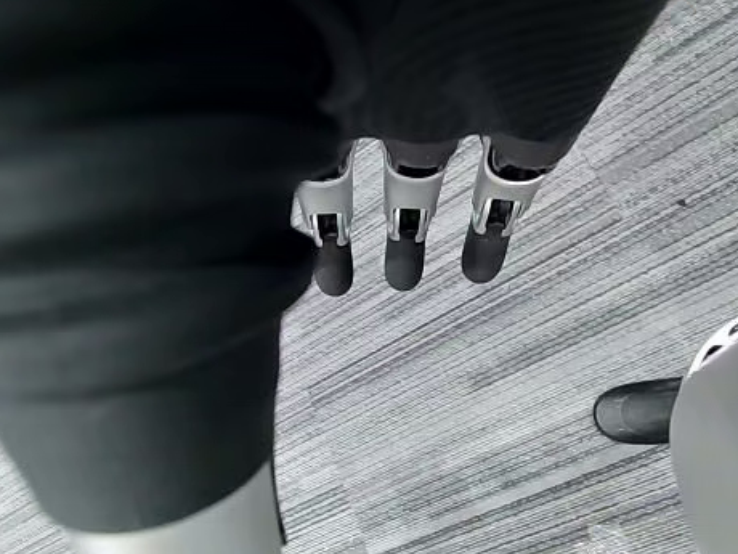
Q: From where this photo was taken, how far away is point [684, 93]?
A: 0.555m
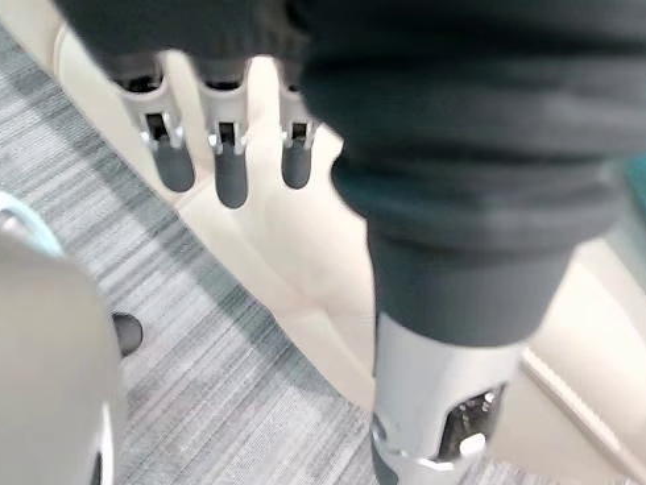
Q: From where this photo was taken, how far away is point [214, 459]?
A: 0.603m
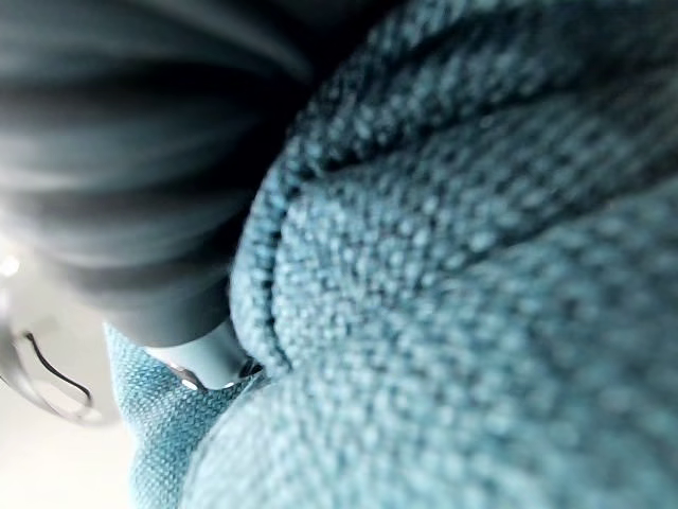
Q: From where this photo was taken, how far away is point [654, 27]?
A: 0.040m
